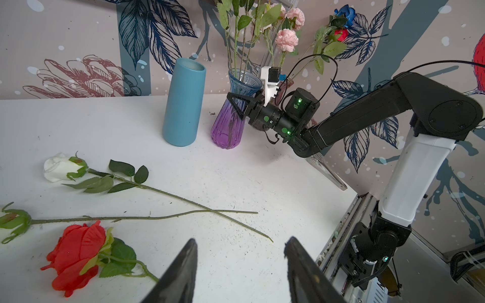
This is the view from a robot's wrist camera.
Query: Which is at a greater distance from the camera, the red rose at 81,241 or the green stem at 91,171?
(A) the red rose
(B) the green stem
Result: B
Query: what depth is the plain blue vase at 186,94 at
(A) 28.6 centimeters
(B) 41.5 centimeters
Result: B
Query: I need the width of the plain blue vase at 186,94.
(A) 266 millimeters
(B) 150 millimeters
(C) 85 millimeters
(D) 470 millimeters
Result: C
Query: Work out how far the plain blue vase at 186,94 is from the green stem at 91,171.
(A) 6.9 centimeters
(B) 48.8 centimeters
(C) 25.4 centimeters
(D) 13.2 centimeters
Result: C
